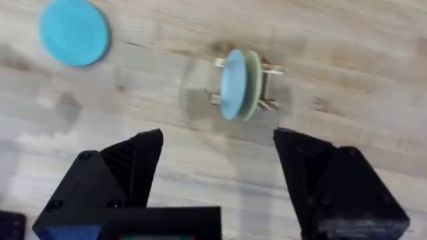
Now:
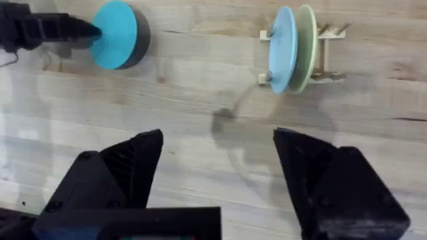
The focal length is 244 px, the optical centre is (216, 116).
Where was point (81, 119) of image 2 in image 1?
[33, 117]
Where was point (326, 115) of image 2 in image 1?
[262, 133]
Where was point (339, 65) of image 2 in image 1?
[276, 94]
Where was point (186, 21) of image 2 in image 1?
[149, 36]
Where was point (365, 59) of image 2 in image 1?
[295, 91]
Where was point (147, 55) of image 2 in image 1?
[108, 63]
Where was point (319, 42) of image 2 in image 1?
[263, 74]
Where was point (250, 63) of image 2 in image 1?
[205, 83]
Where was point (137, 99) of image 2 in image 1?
[95, 103]
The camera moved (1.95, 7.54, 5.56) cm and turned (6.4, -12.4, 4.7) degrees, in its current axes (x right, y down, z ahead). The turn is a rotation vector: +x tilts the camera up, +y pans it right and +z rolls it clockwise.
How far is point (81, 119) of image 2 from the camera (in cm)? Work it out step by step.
In image 1: (33, 117)
Lens distortion: small
Without the rotation = (33, 117) rotated by (-6.4, 12.4, -4.7) degrees = (105, 154)
Shift in y = 154 - 119 = 35 px
Pixels from centre = 154 - 116 = 38 px
Depth = (focal length * move down - pixels from centre * move ahead) / shift = (244 * 7.54 - 38 * 5.56) / 35 = (1839.76 - 211.28) / 35 = 1628.48 / 35 = 46.5 cm
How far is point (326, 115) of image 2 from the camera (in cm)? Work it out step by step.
In image 1: (262, 133)
Lens distortion: small
Without the rotation = (262, 133) rotated by (-6.4, 12.4, -4.7) degrees = (324, 156)
Shift in y = 156 - 115 = 41 px
Pixels from centre = 156 - 116 = 40 px
Depth = (focal length * move down - pixels from centre * move ahead) / shift = (244 * 7.54 - 40 * 5.56) / 41 = (1839.76 - 222.4) / 41 = 1617.36 / 41 = 39.4 cm
